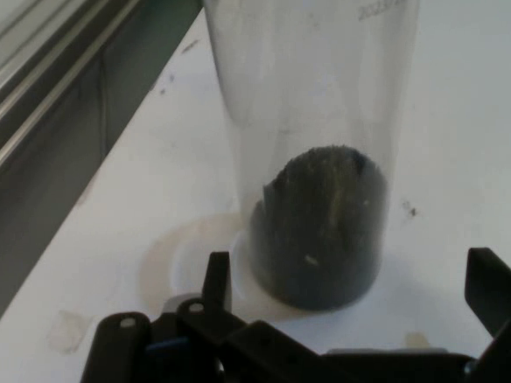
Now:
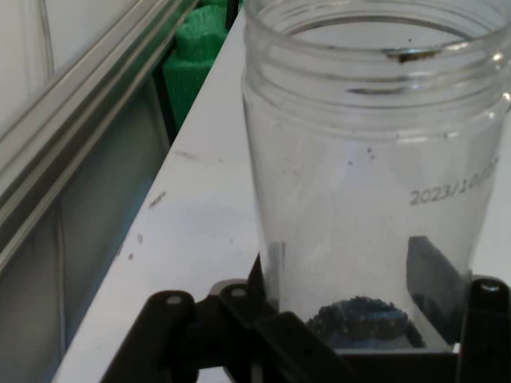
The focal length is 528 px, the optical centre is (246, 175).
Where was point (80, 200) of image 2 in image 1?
[123, 62]
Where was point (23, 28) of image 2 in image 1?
out of view
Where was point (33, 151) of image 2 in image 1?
[79, 0]
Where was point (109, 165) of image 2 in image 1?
[152, 32]
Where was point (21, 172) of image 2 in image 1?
[68, 19]
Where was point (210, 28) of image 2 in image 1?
out of view
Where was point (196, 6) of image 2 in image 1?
out of view
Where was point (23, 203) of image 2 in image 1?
[69, 48]
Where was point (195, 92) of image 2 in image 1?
out of view
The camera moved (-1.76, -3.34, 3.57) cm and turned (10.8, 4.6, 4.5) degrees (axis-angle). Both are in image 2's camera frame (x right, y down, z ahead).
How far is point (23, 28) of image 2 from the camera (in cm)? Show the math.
Same point in image 1: out of view, so can't triangulate
Depth by eye ≈ 57.4 cm
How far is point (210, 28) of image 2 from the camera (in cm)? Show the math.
Same point in image 1: out of view, so can't triangulate
Depth by eye ≈ 77.2 cm
